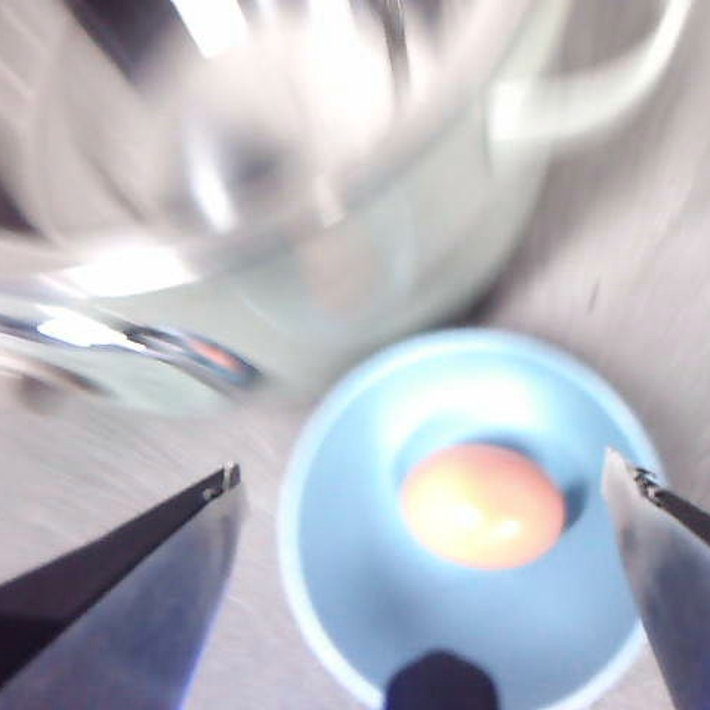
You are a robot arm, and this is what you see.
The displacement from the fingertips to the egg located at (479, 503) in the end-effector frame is 17 millimetres to the right, 55 millimetres down and 74 millimetres forward.
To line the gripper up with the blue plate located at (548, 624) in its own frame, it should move 40 millimetres to the right and 94 millimetres down.
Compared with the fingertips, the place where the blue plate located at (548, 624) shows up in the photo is lower.
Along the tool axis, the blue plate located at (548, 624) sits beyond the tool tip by 61 millimetres.
